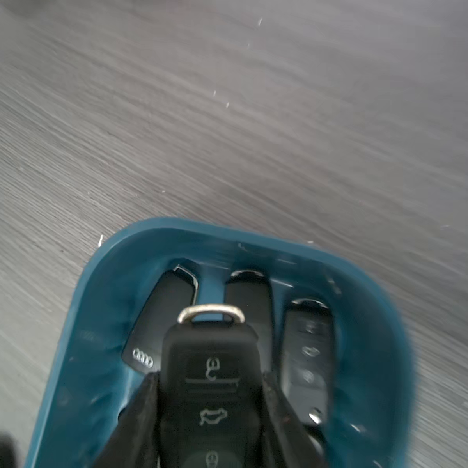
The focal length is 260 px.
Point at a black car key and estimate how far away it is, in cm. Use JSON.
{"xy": [307, 348], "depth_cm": 15.8}
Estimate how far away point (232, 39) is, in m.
0.220
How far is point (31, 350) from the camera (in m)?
0.209
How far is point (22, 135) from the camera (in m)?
0.242
